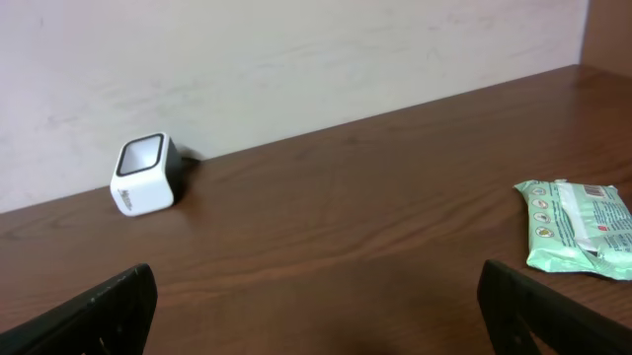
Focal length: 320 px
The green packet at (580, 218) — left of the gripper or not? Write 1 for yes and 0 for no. 0
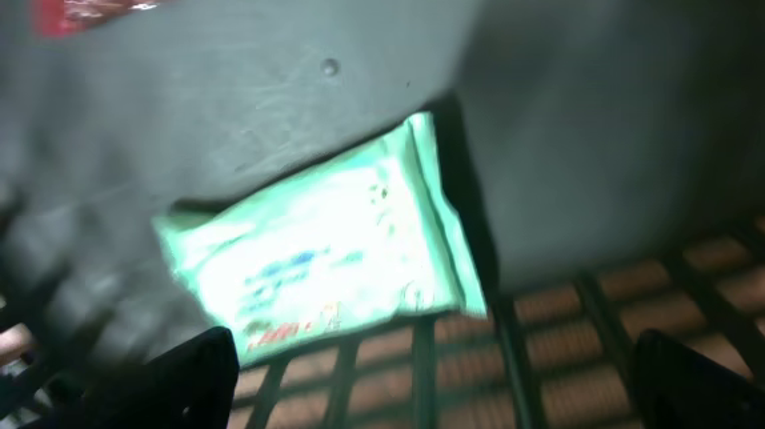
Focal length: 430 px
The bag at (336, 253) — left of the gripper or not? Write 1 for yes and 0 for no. 1
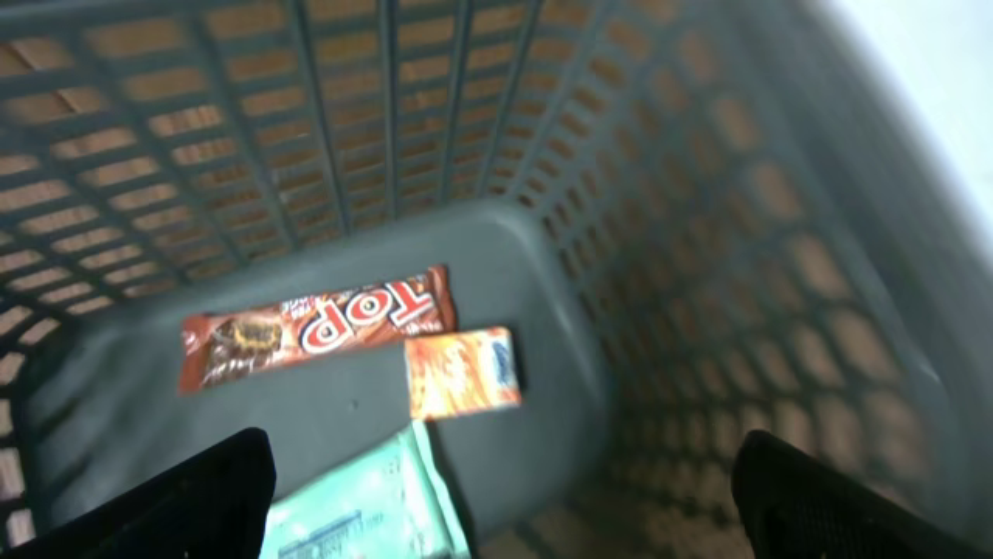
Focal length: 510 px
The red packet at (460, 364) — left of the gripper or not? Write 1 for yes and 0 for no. 1
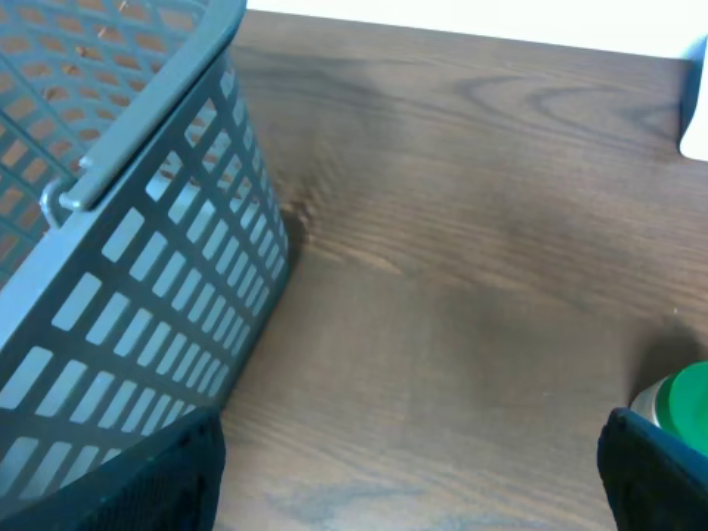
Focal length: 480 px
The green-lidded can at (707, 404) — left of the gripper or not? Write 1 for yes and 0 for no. 0
